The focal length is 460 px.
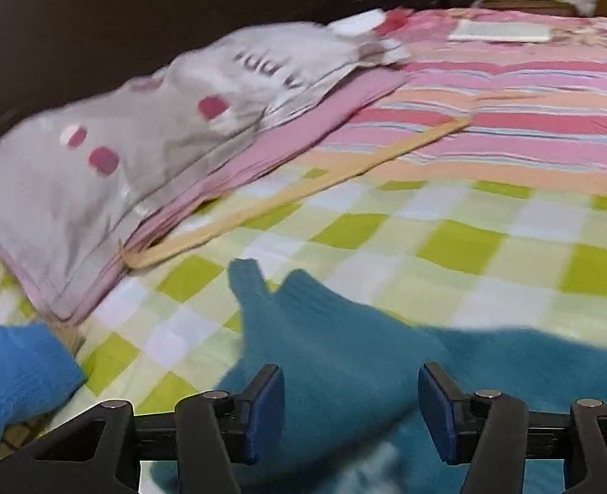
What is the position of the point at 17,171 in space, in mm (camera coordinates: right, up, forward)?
(-365, 97, 503)

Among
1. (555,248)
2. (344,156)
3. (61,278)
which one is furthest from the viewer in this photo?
(344,156)

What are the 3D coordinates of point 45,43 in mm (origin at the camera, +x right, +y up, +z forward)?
(-499, 384, 722)

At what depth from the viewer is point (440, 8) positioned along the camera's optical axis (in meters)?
1.130

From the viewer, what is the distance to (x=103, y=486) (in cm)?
5.9

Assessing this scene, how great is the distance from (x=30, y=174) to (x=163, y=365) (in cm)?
32.5

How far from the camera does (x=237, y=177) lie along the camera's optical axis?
58.4 centimetres

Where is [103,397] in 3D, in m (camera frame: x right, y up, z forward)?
(-0.167, -0.121, 0.343)

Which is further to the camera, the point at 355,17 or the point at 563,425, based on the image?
the point at 355,17

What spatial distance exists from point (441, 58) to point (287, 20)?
49.9cm

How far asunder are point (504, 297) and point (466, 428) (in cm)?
22.7

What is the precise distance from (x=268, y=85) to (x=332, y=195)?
24.0 centimetres

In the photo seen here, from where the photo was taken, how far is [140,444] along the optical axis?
8.5cm

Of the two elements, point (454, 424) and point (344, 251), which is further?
point (344, 251)

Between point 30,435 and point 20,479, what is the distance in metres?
0.362

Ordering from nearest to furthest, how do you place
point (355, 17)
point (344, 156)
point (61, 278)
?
point (61, 278) → point (344, 156) → point (355, 17)

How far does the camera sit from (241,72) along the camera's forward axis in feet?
2.165

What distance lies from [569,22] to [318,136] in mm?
678

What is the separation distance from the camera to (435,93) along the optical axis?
661mm

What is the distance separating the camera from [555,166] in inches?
16.13

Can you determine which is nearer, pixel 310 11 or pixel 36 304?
pixel 36 304

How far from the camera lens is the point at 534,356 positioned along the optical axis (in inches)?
8.67

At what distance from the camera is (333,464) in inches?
8.42
